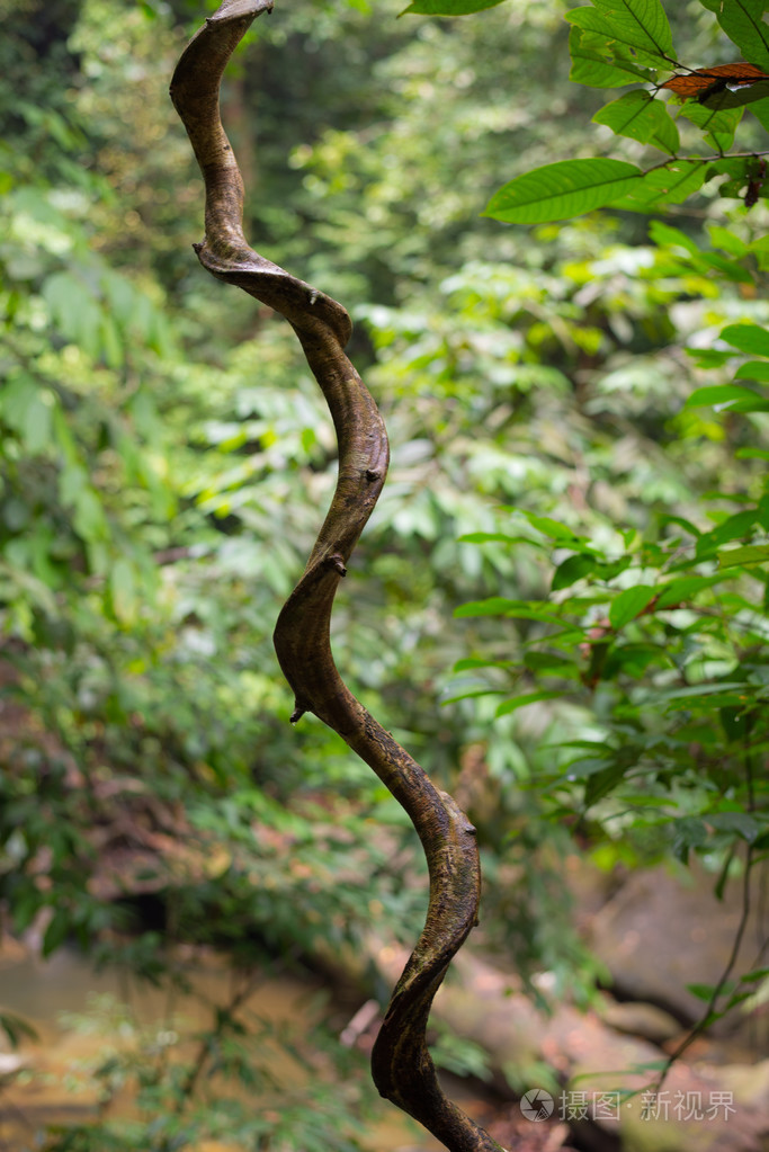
Question: Grasp planning: width of the green leaf at (563, 190)? Answer in m.
Answer: 0.041

Question: please estimate depth for the green leaf at (563, 190)
Answer in m.
Answer: 0.888

Question: Give me a length estimate for the green leaf at (563, 190). Answer in m.
Answer: 0.120

